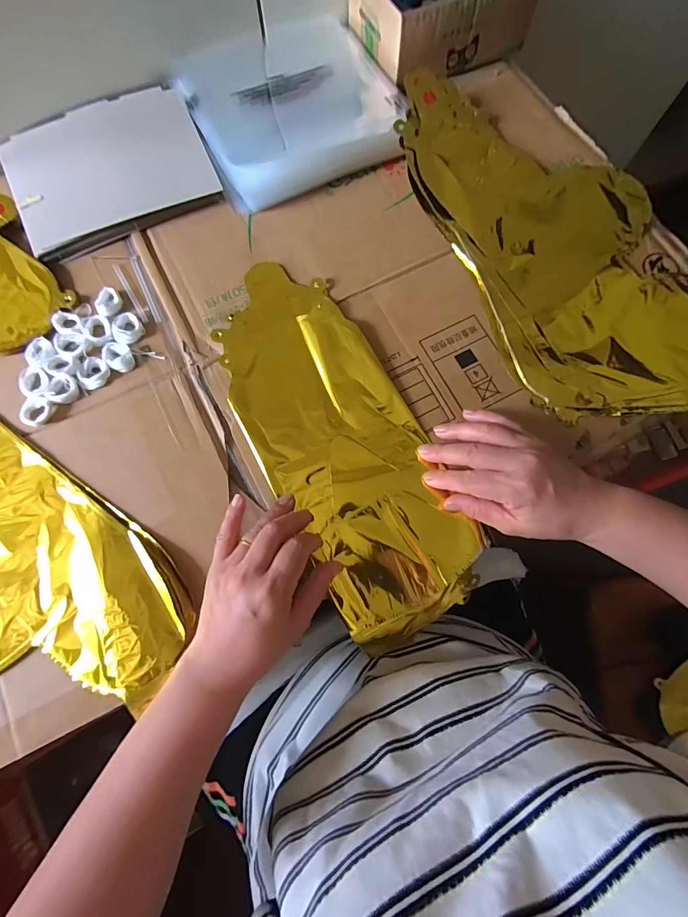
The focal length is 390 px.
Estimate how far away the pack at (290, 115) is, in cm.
44.4
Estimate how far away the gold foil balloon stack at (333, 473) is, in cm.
37.3
